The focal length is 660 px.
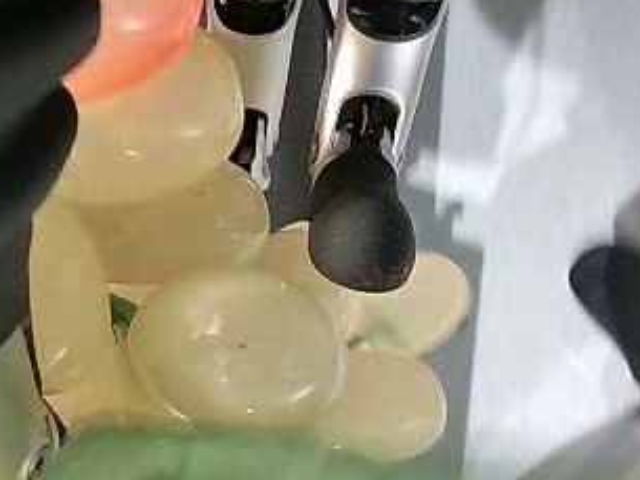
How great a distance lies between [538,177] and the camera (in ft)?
2.21

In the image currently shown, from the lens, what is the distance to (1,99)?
0.05 metres

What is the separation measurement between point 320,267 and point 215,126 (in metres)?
0.04

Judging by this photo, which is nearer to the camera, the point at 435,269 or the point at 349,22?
the point at 349,22

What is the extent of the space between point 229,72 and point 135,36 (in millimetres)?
30

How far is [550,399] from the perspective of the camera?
2.399 feet

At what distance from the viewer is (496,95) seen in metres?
0.67

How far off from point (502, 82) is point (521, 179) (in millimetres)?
89

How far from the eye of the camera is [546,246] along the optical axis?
2.259 feet

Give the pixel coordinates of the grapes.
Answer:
(233, 344)

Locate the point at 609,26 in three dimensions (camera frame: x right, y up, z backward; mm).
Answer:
(220, 164, -611)

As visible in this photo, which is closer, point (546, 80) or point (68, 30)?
point (68, 30)

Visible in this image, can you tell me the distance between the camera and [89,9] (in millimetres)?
62

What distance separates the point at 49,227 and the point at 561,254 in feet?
2.10

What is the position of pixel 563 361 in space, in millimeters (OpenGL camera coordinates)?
(233, -123, -713)

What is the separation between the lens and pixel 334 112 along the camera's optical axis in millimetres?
150

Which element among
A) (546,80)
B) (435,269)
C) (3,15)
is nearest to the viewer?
(3,15)

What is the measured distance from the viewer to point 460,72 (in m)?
0.68
